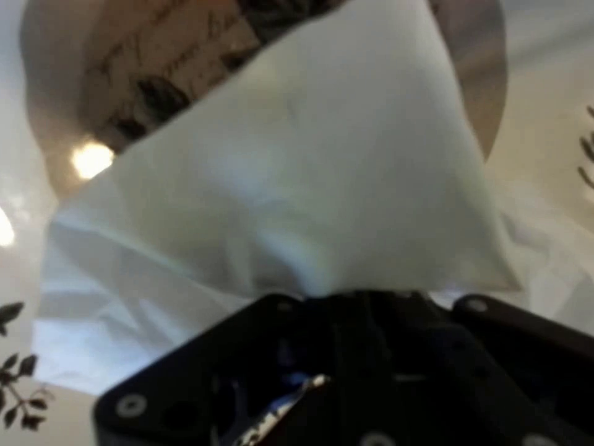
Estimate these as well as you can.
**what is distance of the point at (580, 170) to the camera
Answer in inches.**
6.1 inches

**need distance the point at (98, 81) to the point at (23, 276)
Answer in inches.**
2.9 inches

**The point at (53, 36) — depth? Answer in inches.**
4.9 inches

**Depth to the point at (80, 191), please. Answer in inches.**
5.6 inches

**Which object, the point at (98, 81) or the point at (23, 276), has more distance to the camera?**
the point at (23, 276)

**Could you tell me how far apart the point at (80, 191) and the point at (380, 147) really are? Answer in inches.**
3.8 inches

